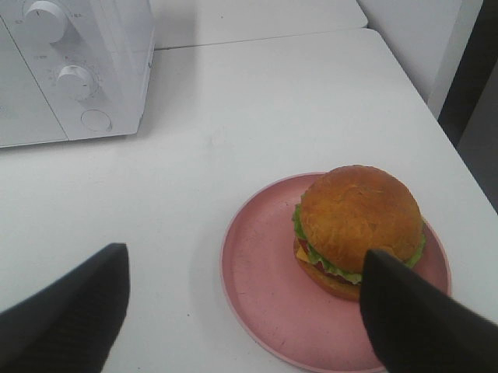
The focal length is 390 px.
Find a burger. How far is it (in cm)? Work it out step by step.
Pixel: (356, 209)
Edges: (298, 262), (411, 194)
Size in pixels = sqrt((411 - 298)^2 + (262 - 194)^2) = 132 px
Real size ≈ 11.4 cm
Distance from the camera = focal length * real size / size in pixels = 390 * 11.4 / 132 = 33.7 cm
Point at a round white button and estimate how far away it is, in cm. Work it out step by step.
Pixel: (75, 81)
Edges: (70, 96), (83, 69)
Size in pixels = sqrt((83 - 70)^2 + (96 - 69)^2) = 30 px
Real size ≈ 3.5 cm
Distance from the camera = focal length * real size / size in pixels = 390 * 3.5 / 30 = 45.5 cm
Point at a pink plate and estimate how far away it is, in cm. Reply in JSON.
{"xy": [313, 329], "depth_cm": 34.4}
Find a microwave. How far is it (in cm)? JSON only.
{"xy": [76, 56], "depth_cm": 43.4}
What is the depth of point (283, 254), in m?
0.40
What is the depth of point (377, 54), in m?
0.61
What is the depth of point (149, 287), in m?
0.39
